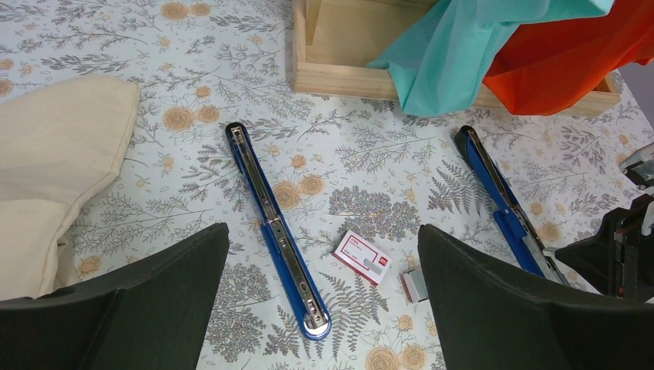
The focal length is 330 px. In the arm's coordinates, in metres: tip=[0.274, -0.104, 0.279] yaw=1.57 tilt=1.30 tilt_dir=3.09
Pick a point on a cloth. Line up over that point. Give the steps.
Cloth: at (436, 61)
Spot straight below the gripper: (283, 297)
Error right in the picture ≈ 0.181 m
Error up in the picture ≈ 0.296 m
Picture right, in the arm's axes = (cos(yaw), sin(yaw)) = (cos(1.57), sin(1.57)) = (0.001, 1.000)
Picture up, in the arm's axes = (-sin(yaw), cos(yaw)) = (-1.000, 0.001)
Move = error right × picture right + error up × picture up = 0.181 × (0.001, 1.000) + 0.296 × (-1.000, 0.001) = (-0.296, 0.181) m
Goal = tip + move = (0.274, -0.104) + (-0.296, 0.181) = (-0.022, 0.077) m
Distance to move = √((-0.296)² + 0.181²) = 0.347 m
Lined up before the move (within 0.02 m)? 0.347 ≥ 0.02, so no
